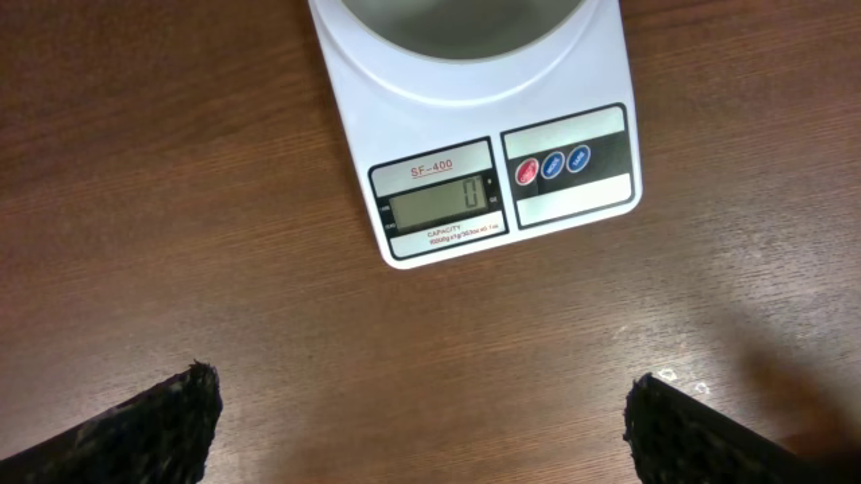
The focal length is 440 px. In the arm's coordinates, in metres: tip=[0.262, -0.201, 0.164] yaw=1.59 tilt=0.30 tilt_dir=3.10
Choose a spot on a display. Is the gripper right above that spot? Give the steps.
Display: at (447, 200)
Spot straight below the gripper: (424, 259)
Gap right in the image ≈ 0.012 m
Gap up in the image ≈ 0.034 m
Image right, in the arm's axes = (cos(yaw), sin(yaw)) = (cos(1.59), sin(1.59)) = (-0.019, 1.000)
Image up, in the arm's axes = (-sin(yaw), cos(yaw)) = (-1.000, -0.019)
Move = gap right × image right + gap up × image up = 0.012 × (-0.019, 1.000) + 0.034 × (-1.000, -0.019) = (-0.034, 0.011) m
Target = tip + move = (0.262, -0.201) + (-0.034, 0.011) = (0.228, -0.190) m
Distance to move = √((-0.034)² + 0.011²) = 0.036 m
Lined up (within 0.02 m)? 0.036 ≥ 0.02, so no
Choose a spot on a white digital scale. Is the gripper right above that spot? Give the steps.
White digital scale: at (482, 82)
Spot straight below the gripper: (424, 259)
Gap right in the image ≈ 0.028 m
Gap up in the image ≈ 0.093 m
Image right, in the arm's axes = (cos(yaw), sin(yaw)) = (cos(1.59), sin(1.59)) = (-0.019, 1.000)
Image up, in the arm's axes = (-sin(yaw), cos(yaw)) = (-1.000, -0.019)
Move = gap right × image right + gap up × image up = 0.028 × (-0.019, 1.000) + 0.093 × (-1.000, -0.019) = (-0.094, 0.026) m
Target = tip + move = (0.262, -0.201) + (-0.094, 0.026) = (0.168, -0.175) m
Distance to move = √((-0.094)² + 0.026²) = 0.098 m
Lined up (within 0.02 m)? 0.098 ≥ 0.02, so no
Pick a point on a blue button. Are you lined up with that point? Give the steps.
Blue button: at (581, 153)
Spot straight below the gripper: (424, 259)
Gap right in the image ≈ 0.085 m
Gap up in the image ≈ 0.060 m
Image right, in the arm's axes = (cos(yaw), sin(yaw)) = (cos(1.59), sin(1.59)) = (-0.019, 1.000)
Image up, in the arm's axes = (-sin(yaw), cos(yaw)) = (-1.000, -0.019)
Move = gap right × image right + gap up × image up = 0.085 × (-0.019, 1.000) + 0.060 × (-1.000, -0.019) = (-0.062, 0.084) m
Target = tip + move = (0.262, -0.201) + (-0.062, 0.084) = (0.200, -0.117) m
Distance to move = √((-0.062)² + 0.084²) = 0.104 m
Lined up (within 0.02 m)? 0.104 ≥ 0.02, so no
